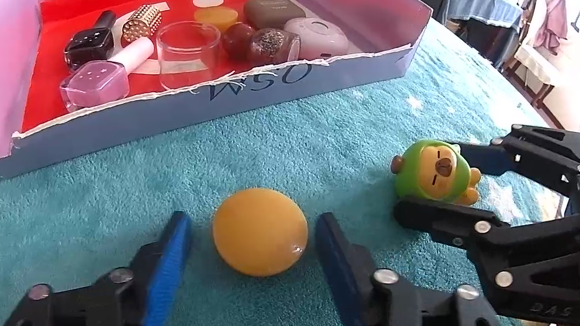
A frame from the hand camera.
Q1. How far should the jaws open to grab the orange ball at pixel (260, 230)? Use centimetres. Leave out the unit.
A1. 4

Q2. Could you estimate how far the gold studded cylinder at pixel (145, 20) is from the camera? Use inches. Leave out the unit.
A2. 8

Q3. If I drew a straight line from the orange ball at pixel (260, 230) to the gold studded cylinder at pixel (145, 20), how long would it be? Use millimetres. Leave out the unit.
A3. 184

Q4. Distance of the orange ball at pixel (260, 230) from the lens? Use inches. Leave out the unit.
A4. 4

